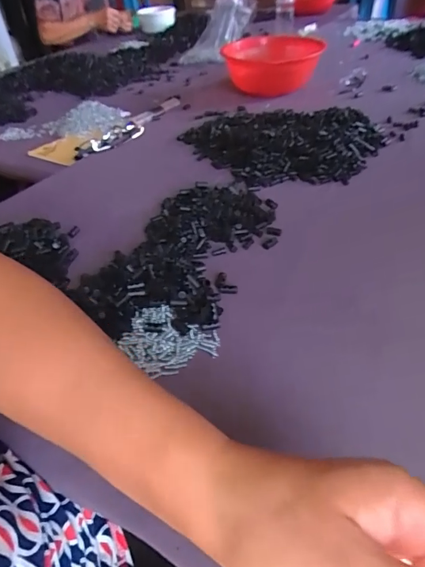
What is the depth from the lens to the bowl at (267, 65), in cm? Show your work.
Opposite edges: (220, 49), (325, 48)
Real size across the line of sight ≈ 25.5 cm
Size in the image = sqrt((325 - 220)^2 + (49 - 48)^2) = 105 px
Focal length ≈ 400 px
Depth = focal length * real size / size in the image = 400 * 25.5 / 105 = 97.1 cm
